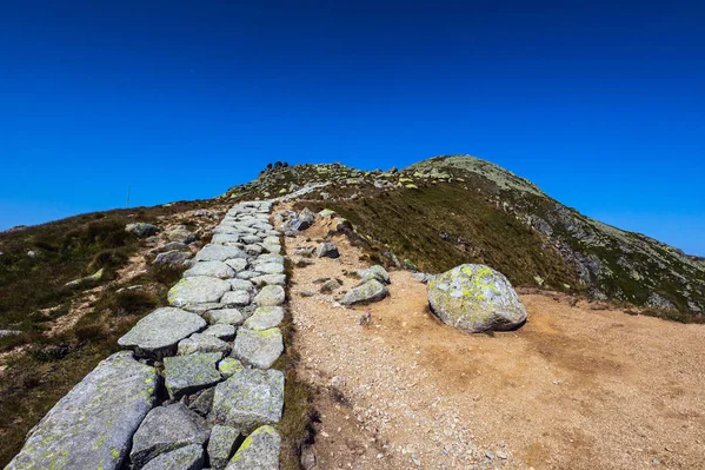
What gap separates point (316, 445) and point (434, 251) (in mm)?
33400

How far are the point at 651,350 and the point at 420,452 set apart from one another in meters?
8.57

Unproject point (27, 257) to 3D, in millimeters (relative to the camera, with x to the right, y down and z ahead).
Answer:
(-18061, 1245, 17226)

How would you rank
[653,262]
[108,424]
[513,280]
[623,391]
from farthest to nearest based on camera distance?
[653,262] → [513,280] → [623,391] → [108,424]

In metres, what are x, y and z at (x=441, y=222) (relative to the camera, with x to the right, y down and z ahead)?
(14.22, -2.06, 49.50)

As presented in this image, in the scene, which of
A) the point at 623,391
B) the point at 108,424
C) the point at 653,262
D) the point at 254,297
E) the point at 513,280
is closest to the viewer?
the point at 108,424

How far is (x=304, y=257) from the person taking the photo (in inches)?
748

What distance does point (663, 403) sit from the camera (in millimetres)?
7505

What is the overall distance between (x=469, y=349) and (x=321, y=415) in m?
5.34

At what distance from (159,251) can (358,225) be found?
16.6m

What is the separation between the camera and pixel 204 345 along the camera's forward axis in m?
8.48

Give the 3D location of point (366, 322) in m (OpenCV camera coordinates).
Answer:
(0.53, 3.27, 11.67)

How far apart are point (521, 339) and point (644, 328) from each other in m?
4.79

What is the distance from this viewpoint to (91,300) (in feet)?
39.1

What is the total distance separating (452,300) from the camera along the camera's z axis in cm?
1165

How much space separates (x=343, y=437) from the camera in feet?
22.3

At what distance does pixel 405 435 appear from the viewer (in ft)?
23.0

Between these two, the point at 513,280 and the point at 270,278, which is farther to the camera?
the point at 513,280

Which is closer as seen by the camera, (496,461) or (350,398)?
(496,461)

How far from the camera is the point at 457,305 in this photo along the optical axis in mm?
11490

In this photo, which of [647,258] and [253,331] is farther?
[647,258]

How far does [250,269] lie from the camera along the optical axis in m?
14.9

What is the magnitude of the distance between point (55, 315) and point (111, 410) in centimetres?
721
